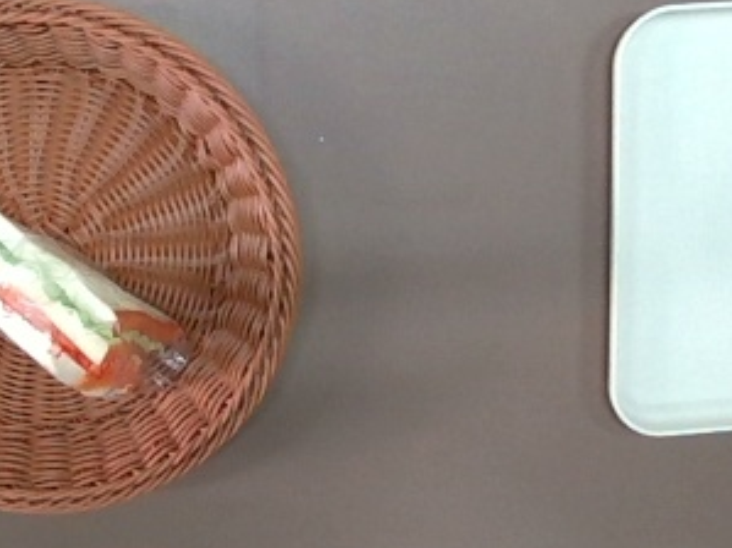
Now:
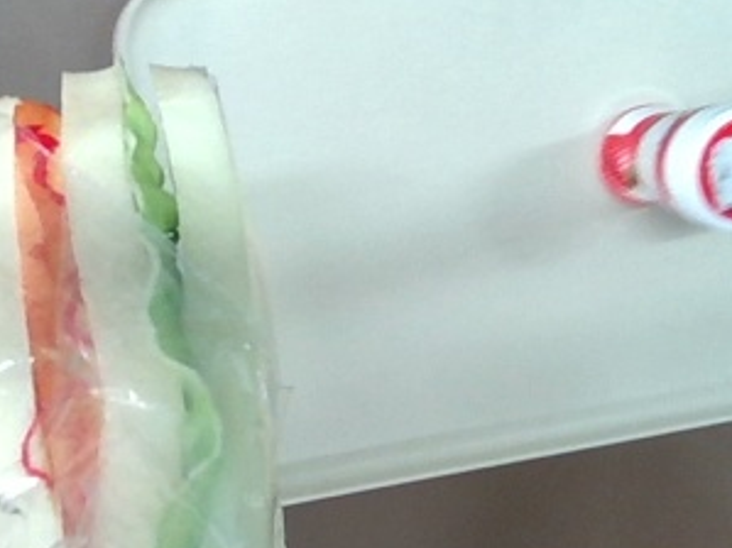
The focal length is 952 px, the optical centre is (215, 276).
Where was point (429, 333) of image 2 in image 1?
out of view
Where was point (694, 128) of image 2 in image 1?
out of view
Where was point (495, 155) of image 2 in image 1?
out of view
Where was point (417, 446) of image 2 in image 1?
out of view
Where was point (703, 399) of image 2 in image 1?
out of view
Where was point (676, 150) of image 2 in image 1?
out of view
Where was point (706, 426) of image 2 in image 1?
out of view
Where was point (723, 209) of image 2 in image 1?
out of view
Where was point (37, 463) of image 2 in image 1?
out of view
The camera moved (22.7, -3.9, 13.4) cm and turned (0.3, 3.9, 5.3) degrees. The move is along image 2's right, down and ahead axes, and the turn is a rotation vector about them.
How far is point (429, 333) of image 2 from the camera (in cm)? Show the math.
Match in image 1: out of view, so can't triangulate
Estimated depth ~ 48.4 cm
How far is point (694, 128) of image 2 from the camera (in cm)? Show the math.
Match in image 1: out of view, so can't triangulate
Estimated depth ~ 40.0 cm
